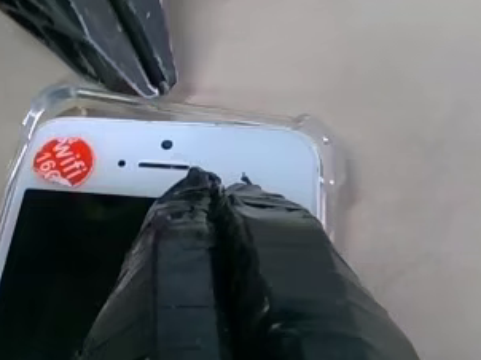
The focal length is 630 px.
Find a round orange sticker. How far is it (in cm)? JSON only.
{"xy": [64, 160], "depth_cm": 11.2}
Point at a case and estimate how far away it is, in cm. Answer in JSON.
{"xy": [64, 99], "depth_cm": 12.4}
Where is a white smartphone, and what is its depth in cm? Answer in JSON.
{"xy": [91, 174], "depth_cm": 11.1}
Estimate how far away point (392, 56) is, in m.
0.120
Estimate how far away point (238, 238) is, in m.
0.078
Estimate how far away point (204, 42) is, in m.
0.127
